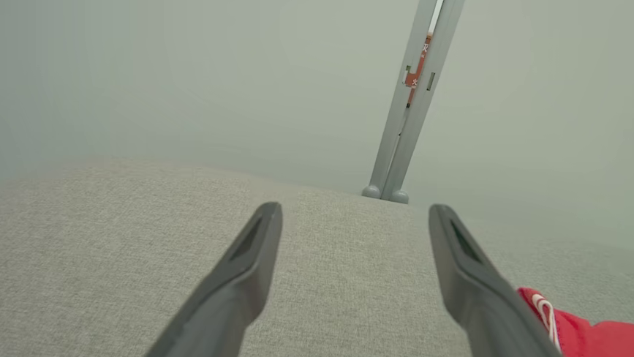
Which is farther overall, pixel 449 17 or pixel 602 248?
pixel 449 17

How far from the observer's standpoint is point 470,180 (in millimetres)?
768

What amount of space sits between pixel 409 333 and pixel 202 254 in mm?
175

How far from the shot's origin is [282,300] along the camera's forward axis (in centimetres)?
26.2

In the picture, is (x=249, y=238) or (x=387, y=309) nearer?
(x=249, y=238)

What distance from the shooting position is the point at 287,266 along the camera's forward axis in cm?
29.6

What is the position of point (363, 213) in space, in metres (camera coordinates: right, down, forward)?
(0.054, 0.040, 0.407)

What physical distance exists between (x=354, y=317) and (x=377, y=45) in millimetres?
540

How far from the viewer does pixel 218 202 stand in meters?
0.375

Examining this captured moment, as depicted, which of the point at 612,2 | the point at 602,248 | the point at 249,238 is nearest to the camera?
the point at 249,238

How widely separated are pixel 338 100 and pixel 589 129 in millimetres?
543

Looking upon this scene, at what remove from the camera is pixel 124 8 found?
2.107 ft

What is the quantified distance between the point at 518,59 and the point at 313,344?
679 mm

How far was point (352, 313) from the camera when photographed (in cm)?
26.1

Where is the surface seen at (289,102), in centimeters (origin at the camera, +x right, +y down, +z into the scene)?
(-5.0, -14.8, 70.6)

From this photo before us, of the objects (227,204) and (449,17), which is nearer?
(227,204)

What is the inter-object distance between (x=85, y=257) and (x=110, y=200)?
89 millimetres

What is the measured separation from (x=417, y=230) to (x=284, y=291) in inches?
7.31

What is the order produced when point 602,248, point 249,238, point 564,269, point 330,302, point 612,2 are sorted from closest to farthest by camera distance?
point 249,238
point 330,302
point 564,269
point 602,248
point 612,2

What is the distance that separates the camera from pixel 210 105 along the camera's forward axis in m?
0.709

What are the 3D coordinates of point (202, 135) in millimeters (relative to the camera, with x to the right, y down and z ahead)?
(-227, -86, 734)

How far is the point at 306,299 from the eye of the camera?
266 millimetres

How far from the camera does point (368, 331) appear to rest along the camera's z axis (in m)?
0.248
